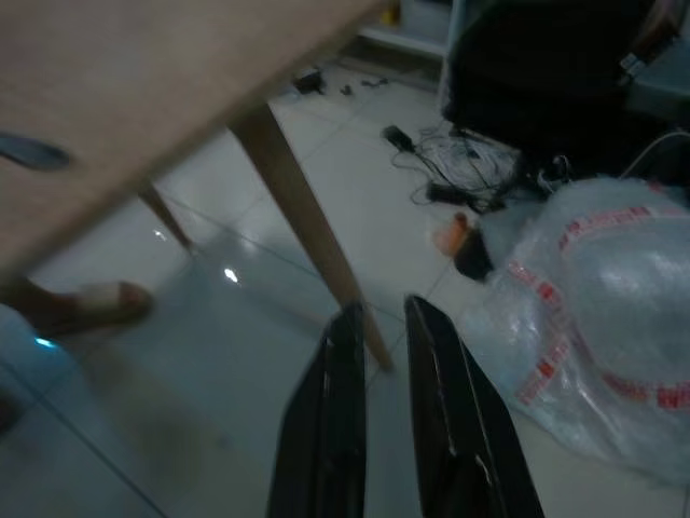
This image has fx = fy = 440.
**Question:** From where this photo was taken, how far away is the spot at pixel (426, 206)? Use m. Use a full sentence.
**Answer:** From where the picture was taken, the spot at pixel (426, 206) is about 1.14 m away.

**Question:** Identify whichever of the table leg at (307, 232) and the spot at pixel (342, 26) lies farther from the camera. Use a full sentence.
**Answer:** Out of the table leg at (307, 232) and the spot at pixel (342, 26), the one further from the camera is the table leg at (307, 232).

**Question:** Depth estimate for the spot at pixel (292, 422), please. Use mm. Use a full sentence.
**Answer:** The range from the camera to the spot at pixel (292, 422) is 78 mm.

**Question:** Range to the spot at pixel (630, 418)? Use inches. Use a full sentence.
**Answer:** The spot at pixel (630, 418) appears at a camera distance of 28 in.

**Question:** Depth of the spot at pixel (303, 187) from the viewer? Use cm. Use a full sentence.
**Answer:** The spot at pixel (303, 187) lies at roughly 50 cm from the camera.

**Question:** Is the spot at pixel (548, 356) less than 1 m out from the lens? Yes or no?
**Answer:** yes

